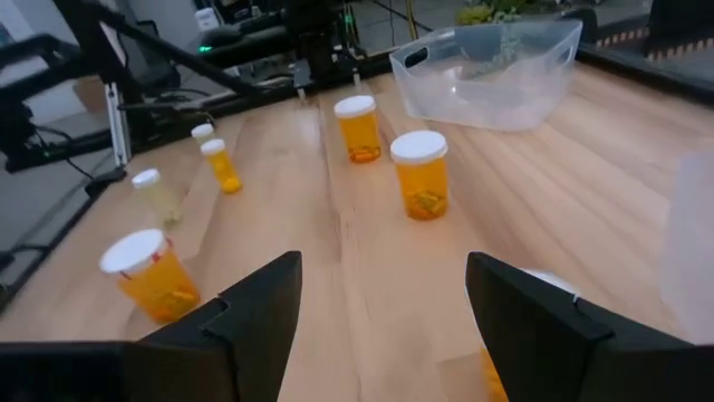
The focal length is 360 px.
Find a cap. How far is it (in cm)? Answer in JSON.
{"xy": [127, 256], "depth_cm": 25.0}
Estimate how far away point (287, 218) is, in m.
0.364
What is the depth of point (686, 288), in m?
0.207
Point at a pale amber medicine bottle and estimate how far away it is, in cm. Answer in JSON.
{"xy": [420, 149], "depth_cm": 28.5}
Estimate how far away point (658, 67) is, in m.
0.414
